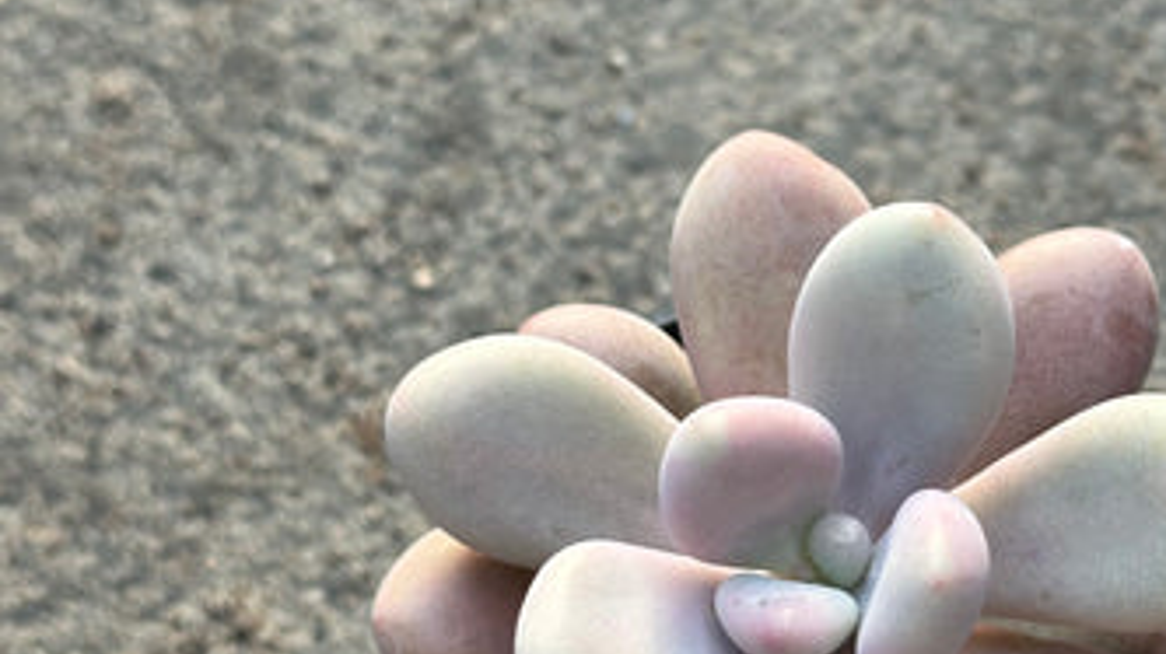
1. In the real world, how wide is the thick fleshy leaf at 901,351?
2.0 cm
2. What's the range from the camera to the thick fleshy leaf at 901,351?
A) 5.9 cm B) 17.5 cm C) 29.9 cm D) 10.2 cm
C) 29.9 cm
3. For my lab report, what is the width of the small central leaf at 747,480?
1.6 cm
